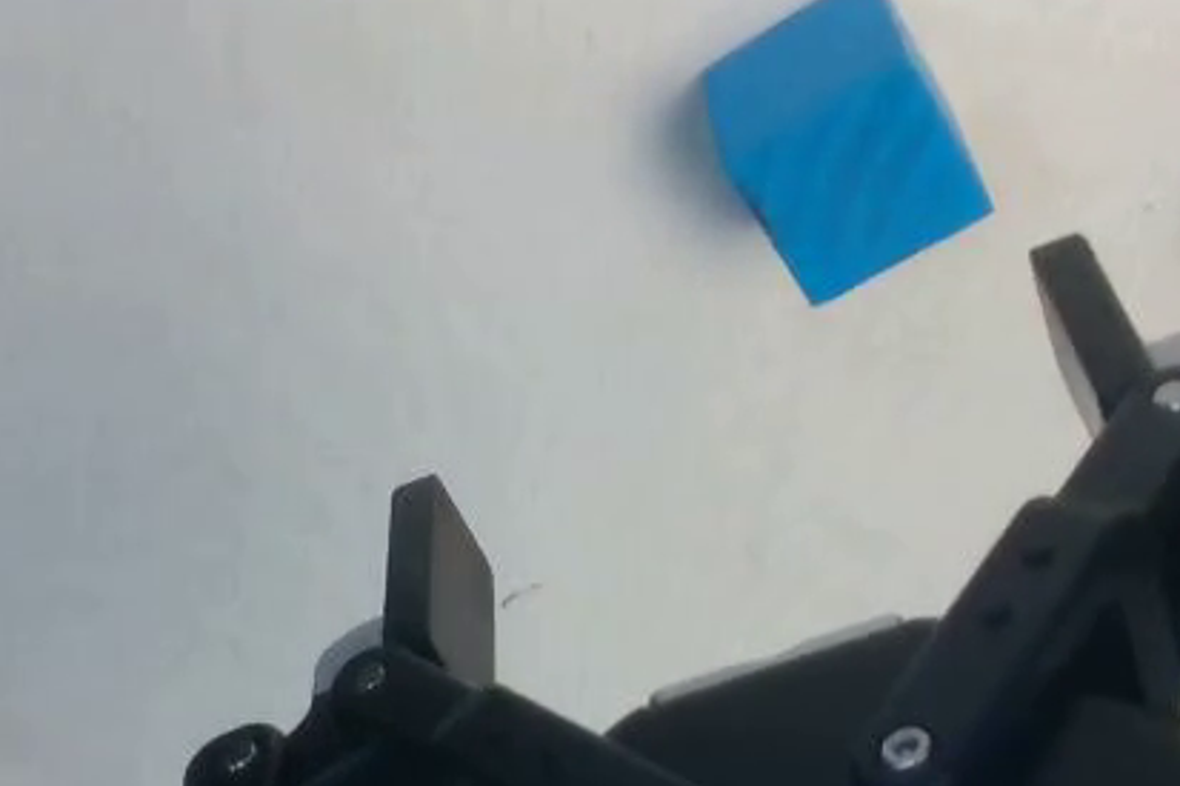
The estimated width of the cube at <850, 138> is 50mm.
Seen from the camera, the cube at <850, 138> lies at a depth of 408mm.
